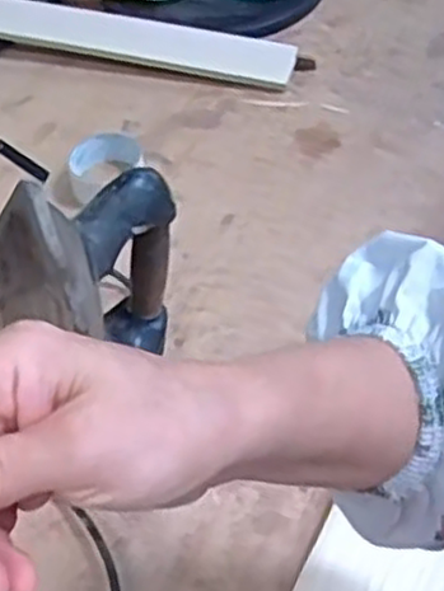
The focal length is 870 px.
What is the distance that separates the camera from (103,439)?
0.255m

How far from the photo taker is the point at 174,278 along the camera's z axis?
86.0cm

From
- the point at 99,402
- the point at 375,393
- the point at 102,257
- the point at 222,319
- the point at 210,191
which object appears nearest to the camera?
the point at 99,402

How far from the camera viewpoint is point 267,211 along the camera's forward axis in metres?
0.915

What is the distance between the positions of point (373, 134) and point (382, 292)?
2.063 ft

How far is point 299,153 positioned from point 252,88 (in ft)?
0.411

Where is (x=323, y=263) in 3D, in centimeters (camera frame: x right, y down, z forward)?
(10.0, -3.3, 86.9)

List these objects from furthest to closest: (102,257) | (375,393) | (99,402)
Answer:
(102,257) > (375,393) > (99,402)

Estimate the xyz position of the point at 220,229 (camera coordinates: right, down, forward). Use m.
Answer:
(-0.002, -0.069, 0.903)

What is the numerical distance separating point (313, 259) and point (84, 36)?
44.6 cm

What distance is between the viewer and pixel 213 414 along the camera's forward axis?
0.896ft

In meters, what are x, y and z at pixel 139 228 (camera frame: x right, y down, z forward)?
(-0.062, -0.051, 0.644)

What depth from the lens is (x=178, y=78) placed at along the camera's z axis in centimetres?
106.5

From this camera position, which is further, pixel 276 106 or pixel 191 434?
pixel 276 106

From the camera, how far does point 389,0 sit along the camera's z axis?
1.152 m

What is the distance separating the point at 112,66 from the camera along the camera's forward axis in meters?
1.081

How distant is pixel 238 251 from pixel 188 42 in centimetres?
31.7

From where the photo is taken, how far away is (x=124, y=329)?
74.5 cm

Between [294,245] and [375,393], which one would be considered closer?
[375,393]

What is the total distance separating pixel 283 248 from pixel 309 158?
14.0 centimetres

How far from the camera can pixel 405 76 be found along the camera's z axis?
3.382 feet

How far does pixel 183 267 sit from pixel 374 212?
204 mm
